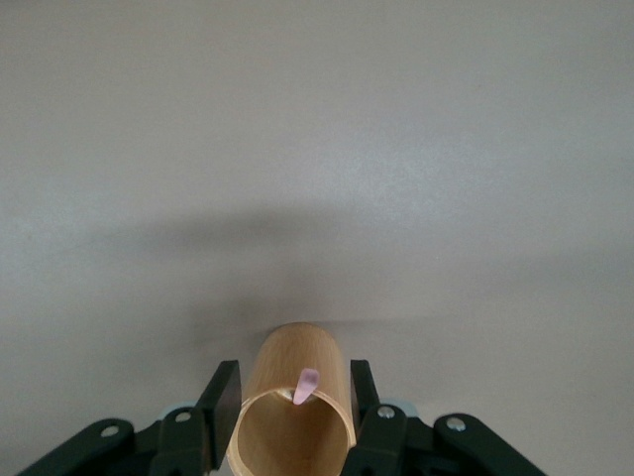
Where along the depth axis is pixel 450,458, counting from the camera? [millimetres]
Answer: 99
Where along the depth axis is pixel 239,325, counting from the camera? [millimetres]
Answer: 362
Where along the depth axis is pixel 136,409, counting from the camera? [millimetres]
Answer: 370
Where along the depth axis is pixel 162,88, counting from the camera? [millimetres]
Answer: 342
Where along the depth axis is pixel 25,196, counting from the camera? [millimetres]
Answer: 352
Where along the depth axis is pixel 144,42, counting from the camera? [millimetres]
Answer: 338
